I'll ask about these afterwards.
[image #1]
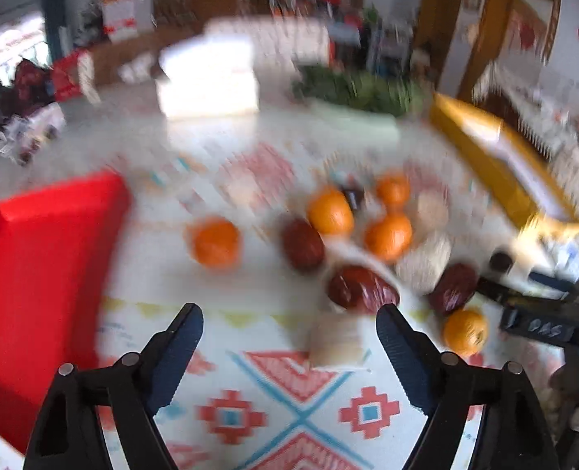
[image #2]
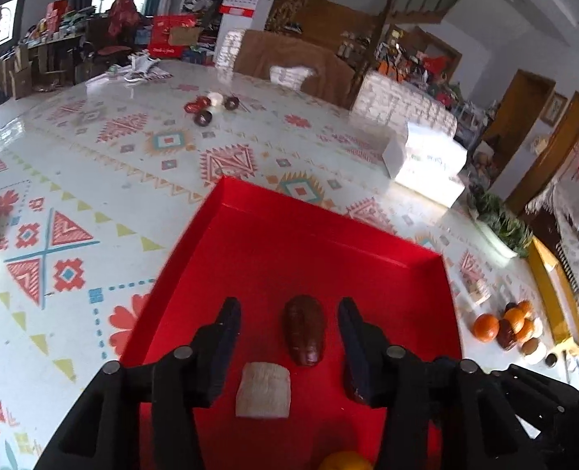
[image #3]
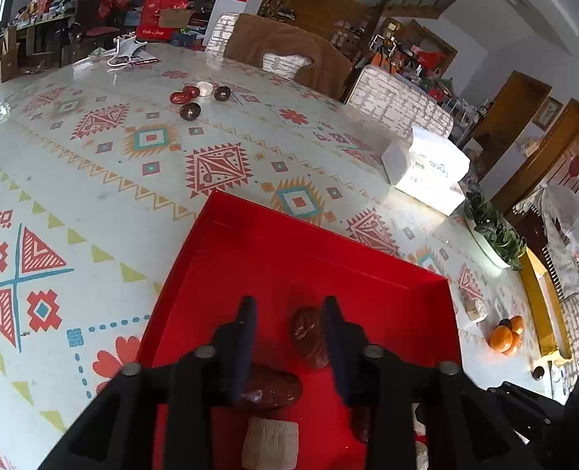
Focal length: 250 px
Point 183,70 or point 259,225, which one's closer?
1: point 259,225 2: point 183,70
1
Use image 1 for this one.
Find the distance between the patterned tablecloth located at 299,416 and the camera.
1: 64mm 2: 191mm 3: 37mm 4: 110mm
4
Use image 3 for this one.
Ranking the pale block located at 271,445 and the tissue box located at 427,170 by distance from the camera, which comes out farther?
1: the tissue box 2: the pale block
1
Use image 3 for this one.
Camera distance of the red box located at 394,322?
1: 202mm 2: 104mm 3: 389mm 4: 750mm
1
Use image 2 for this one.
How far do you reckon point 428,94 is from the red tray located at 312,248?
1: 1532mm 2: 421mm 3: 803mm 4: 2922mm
4
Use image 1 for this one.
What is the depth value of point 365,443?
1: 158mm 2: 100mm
2
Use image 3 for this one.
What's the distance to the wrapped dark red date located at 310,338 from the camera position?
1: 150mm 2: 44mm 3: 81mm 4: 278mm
1
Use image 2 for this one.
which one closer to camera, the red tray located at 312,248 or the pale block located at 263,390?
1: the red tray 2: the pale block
2
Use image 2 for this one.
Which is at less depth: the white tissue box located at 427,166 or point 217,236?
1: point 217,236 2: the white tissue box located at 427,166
1
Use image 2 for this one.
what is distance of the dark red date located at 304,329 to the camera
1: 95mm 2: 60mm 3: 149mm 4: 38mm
3
